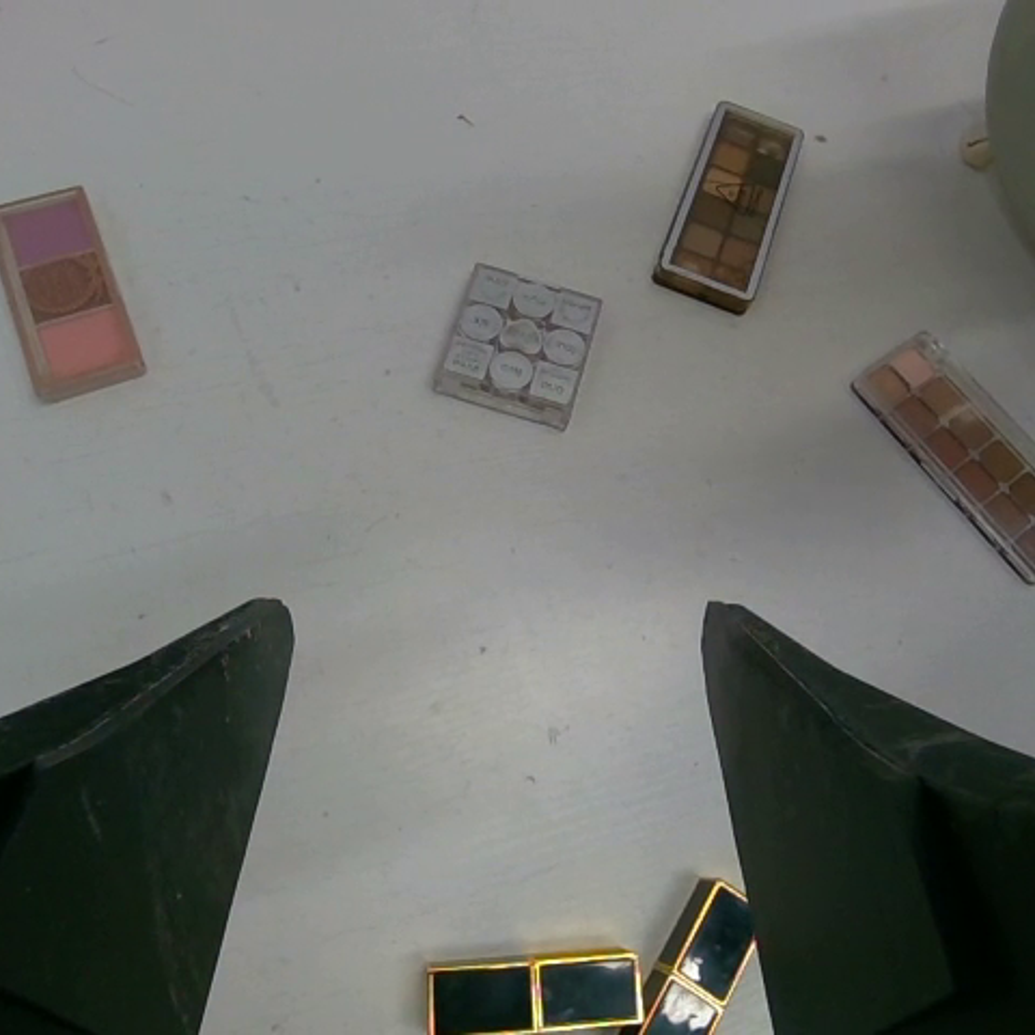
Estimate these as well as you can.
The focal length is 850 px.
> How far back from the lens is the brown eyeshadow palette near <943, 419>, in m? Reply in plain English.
The brown eyeshadow palette near <943, 419> appears at a camera distance of 0.419 metres.
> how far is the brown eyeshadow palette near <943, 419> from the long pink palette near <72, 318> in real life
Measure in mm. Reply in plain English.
The estimated distance from the brown eyeshadow palette near <943, 419> to the long pink palette near <72, 318> is 416 millimetres.
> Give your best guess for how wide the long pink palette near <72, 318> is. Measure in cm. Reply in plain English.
The true width of the long pink palette near <72, 318> is 4.6 centimetres.
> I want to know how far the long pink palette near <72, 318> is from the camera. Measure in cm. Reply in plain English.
The depth of the long pink palette near <72, 318> is 37.8 centimetres.
